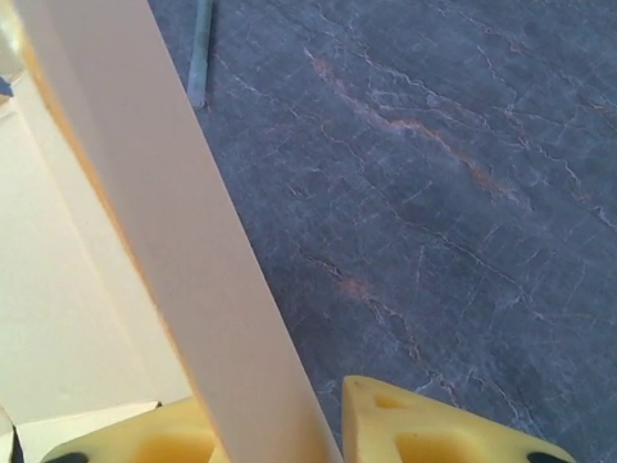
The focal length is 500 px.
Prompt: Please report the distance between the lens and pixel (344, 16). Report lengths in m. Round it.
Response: Around 0.37 m.

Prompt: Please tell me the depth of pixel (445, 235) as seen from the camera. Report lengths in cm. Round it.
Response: Around 28 cm.

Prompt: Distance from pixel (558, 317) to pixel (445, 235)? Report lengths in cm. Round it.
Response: Around 7 cm.

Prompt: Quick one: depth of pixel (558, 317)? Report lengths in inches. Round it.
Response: Around 10 in.

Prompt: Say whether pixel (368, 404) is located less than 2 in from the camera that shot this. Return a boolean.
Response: False

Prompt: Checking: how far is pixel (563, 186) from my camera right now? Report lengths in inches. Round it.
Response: Around 11 in.

